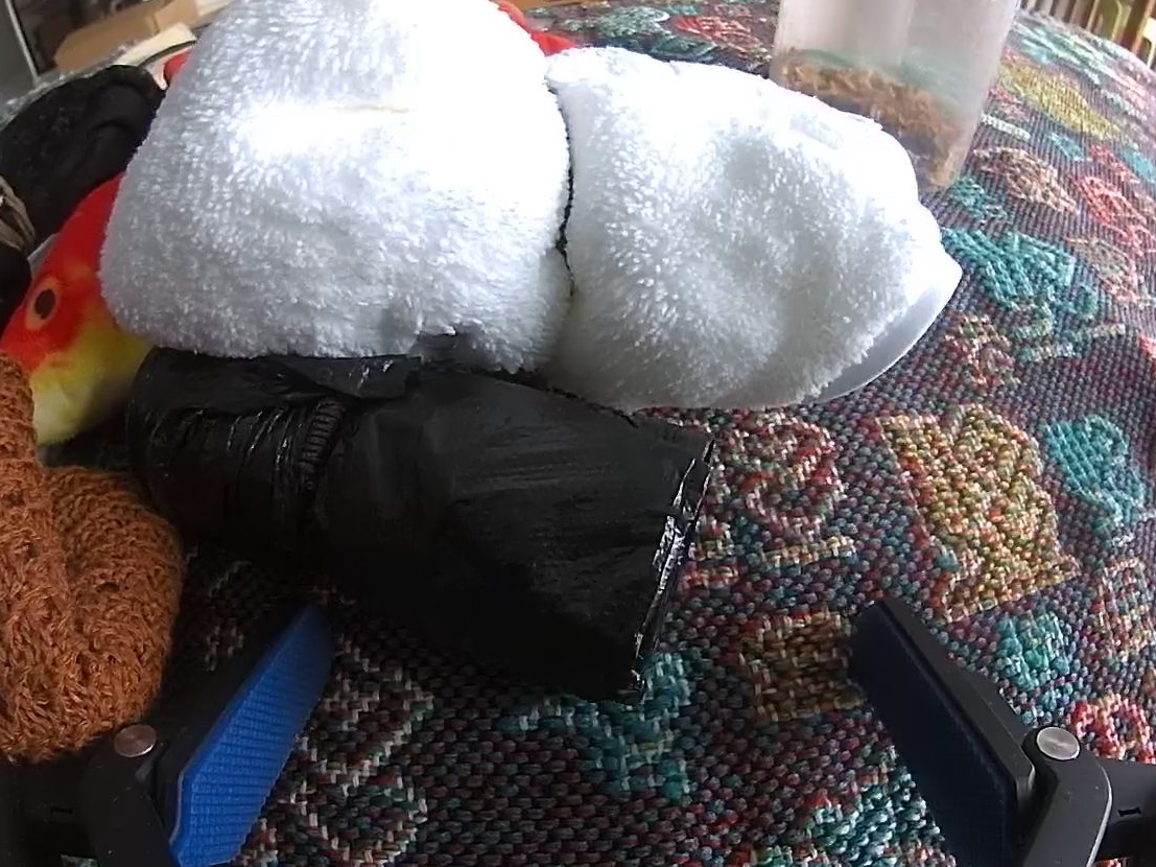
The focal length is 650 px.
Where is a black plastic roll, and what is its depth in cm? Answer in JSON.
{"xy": [427, 504], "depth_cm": 8.5}
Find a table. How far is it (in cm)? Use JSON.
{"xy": [1116, 357], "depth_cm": 14.9}
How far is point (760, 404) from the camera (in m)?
0.11
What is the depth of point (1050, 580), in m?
0.11
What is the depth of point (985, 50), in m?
0.16
